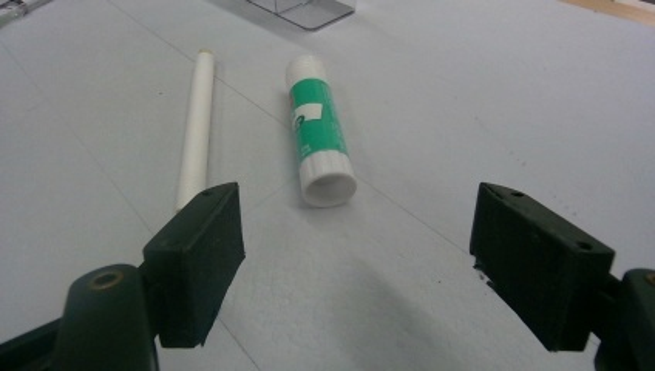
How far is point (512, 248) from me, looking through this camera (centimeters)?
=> Roughly 8.2cm from the viewpoint.
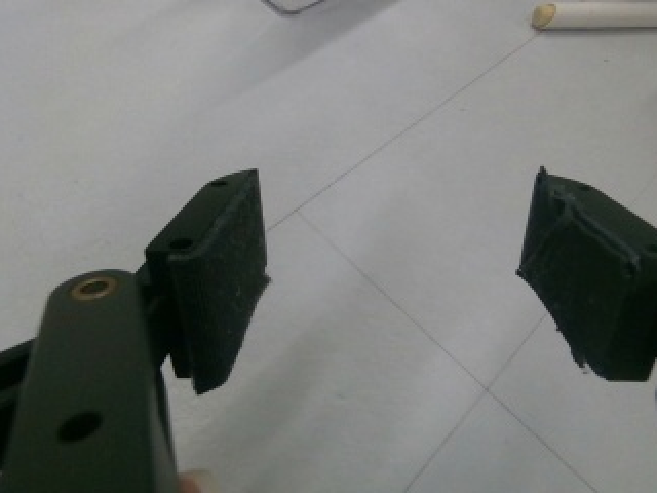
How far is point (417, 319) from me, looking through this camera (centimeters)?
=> Roughly 15.2cm from the viewpoint.
